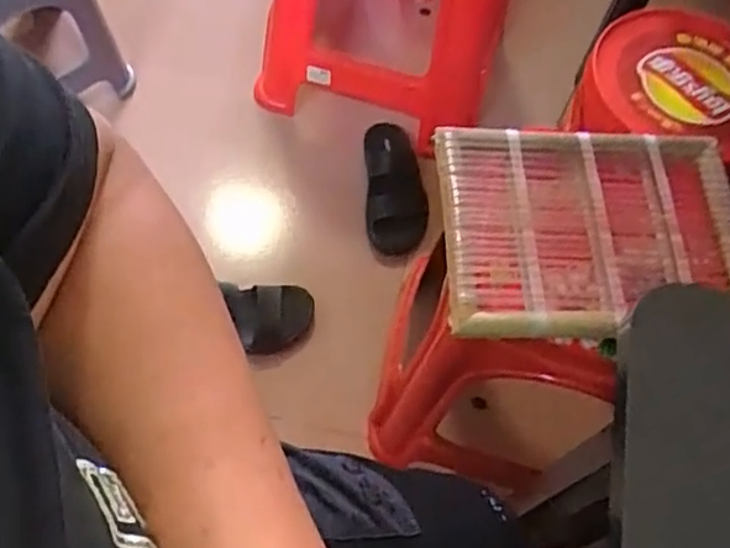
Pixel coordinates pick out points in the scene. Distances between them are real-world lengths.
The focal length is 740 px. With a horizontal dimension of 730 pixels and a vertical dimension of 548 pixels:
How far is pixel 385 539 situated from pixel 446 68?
3.051 ft

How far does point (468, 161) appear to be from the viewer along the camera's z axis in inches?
29.77

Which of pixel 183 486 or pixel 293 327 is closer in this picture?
pixel 183 486

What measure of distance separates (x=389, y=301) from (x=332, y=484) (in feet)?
2.299

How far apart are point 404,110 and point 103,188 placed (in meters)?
1.044

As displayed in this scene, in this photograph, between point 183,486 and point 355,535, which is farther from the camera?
point 355,535

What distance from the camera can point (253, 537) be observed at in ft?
0.740

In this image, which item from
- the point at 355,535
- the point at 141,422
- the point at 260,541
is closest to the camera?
the point at 260,541

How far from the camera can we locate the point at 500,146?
758 mm

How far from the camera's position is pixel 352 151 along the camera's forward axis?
1.268 metres

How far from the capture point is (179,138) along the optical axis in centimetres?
124.8

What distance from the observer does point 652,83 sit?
0.974 metres

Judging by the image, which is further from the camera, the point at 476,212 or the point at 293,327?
the point at 293,327

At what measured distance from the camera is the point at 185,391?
0.846 ft

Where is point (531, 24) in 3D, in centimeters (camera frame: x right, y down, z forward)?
(28.0, -42.0, 126.0)

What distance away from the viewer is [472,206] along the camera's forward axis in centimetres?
72.8

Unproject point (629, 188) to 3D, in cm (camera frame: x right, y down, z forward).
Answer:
(26.4, -8.6, 74.8)

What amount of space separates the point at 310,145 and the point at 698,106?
0.616 metres

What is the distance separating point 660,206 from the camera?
743 millimetres

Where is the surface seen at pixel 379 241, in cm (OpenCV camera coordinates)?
(2.4, -5.3, 119.7)

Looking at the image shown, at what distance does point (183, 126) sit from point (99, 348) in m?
1.047

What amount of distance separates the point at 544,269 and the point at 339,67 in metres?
0.660

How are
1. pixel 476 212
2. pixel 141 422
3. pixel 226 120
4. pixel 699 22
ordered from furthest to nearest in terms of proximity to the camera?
pixel 226 120 > pixel 699 22 > pixel 476 212 > pixel 141 422
